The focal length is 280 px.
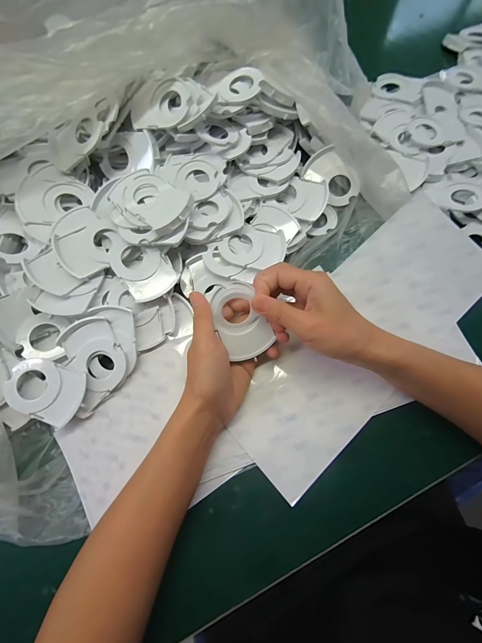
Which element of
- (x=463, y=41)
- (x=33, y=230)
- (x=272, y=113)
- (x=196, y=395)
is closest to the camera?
(x=196, y=395)

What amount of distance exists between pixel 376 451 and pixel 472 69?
589 mm

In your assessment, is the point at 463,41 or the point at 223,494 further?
the point at 463,41

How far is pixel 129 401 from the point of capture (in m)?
0.300

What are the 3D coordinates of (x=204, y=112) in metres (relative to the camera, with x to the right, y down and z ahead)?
(-0.042, -0.237, 0.317)

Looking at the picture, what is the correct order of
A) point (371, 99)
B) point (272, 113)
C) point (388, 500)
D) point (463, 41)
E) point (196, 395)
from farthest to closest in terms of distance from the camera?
point (463, 41), point (371, 99), point (272, 113), point (388, 500), point (196, 395)

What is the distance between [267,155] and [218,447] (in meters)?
0.361

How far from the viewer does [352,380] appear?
0.982 ft

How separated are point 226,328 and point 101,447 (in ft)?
0.585

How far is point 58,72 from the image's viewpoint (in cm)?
27.8

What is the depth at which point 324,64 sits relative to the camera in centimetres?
34.7

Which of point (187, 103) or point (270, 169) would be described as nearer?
point (187, 103)

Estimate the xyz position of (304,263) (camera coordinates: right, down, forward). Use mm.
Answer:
(79, -72, 350)

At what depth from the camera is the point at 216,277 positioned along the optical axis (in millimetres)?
336

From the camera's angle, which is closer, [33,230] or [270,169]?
[33,230]

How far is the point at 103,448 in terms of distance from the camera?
0.287 metres

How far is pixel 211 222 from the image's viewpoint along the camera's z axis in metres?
0.321

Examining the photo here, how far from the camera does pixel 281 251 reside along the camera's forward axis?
332 millimetres

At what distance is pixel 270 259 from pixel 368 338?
14.8 centimetres

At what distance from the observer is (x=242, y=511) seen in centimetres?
27.2

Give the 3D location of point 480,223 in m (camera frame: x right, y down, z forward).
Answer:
(0.305, -0.125, 0.357)

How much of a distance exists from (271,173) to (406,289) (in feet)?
0.718

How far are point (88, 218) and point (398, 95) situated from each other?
19.00 inches
